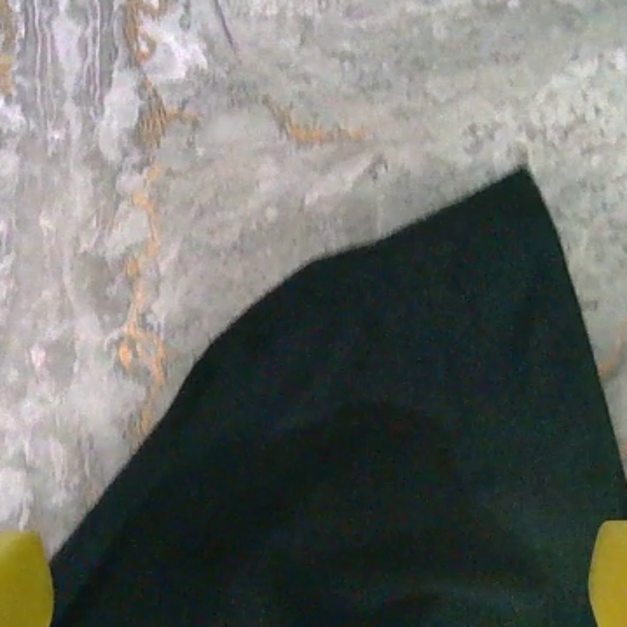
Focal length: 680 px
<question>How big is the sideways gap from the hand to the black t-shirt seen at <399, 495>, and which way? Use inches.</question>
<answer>Right by 0.6 in</answer>
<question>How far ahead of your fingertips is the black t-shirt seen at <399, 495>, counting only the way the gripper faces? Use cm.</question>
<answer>3.1 cm</answer>
